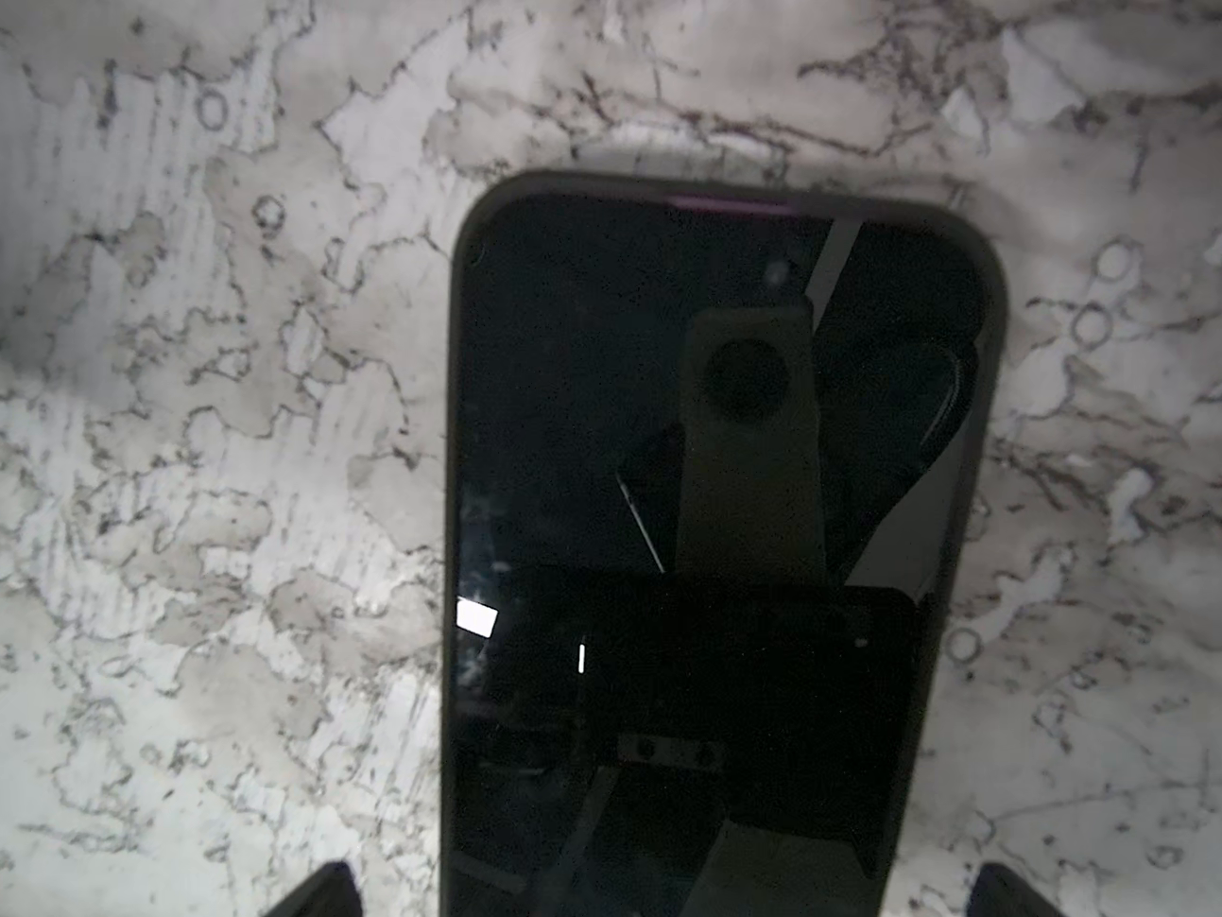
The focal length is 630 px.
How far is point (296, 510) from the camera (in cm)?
10.9
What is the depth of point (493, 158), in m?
0.094
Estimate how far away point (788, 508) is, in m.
0.091
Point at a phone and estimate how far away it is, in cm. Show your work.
Location: (620, 466)
Edges: (444, 636), (929, 677)
Apparent size = √((929 - 444)² + (677 - 636)²) = 487 px
Actual size ≈ 7.6 cm
Distance = focal length × actual size / apparent size = 630 × 7.6 / 487 = 9.8 cm
